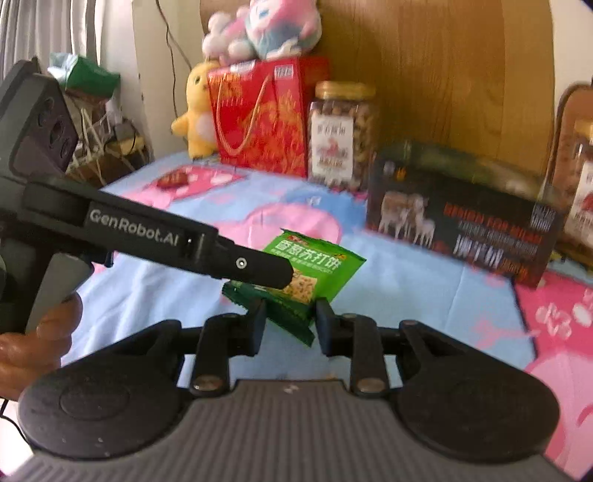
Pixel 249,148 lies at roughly 18.4 in from the camera.
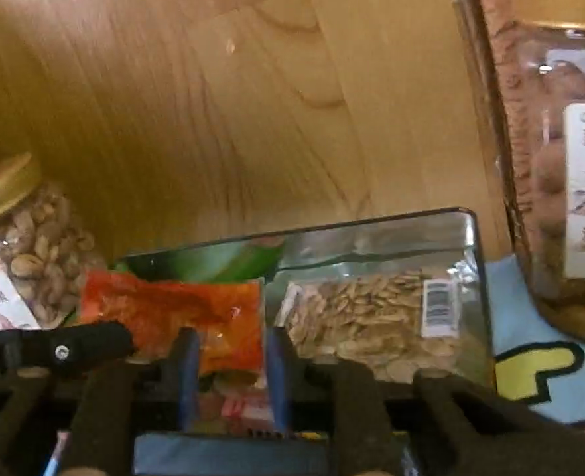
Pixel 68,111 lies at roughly 13.9 in from the camera.
